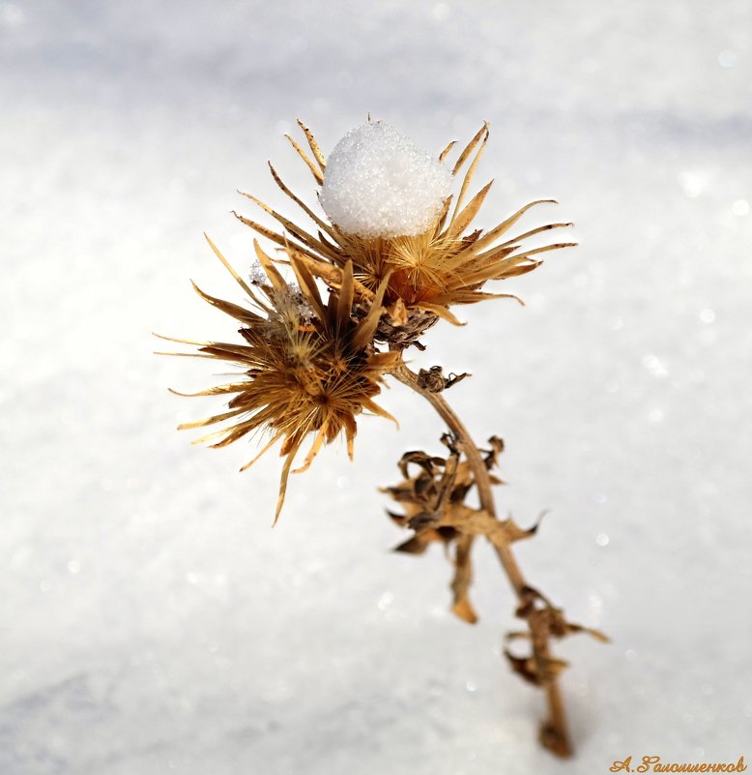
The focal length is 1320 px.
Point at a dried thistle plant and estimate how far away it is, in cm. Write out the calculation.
Position in the image: (367, 342)
Endpoints: (300, 124), (556, 753)
Size in the image = √((556 - 300)² + (753 - 124)²) = 679 px
Actual size ≈ 7.7 cm
Depth = focal length · actual size / size in the image = 1320 · 7.7 / 679 = 15.0 cm
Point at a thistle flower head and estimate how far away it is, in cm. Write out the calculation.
Position in the image: (404, 226)
Endpoints: (274, 177), (529, 270)
Size in the image = √((529 - 274)² + (270 - 177)²) = 271 px
Actual size ≈ 3.1 cm
Depth = focal length · actual size / size in the image = 1320 · 3.1 / 271 = 15.1 cm
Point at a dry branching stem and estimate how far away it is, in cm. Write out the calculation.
Position in the image: (511, 570)
Endpoints: (401, 364), (569, 753)
Size in the image = √((569 - 401)² + (753 - 364)²) = 424 px
Actual size ≈ 6.3 cm
Depth = focal length · actual size / size in the image = 1320 · 6.3 / 424 = 19.6 cm
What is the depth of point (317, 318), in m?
0.149
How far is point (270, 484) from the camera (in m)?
0.264
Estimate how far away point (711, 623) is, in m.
0.238
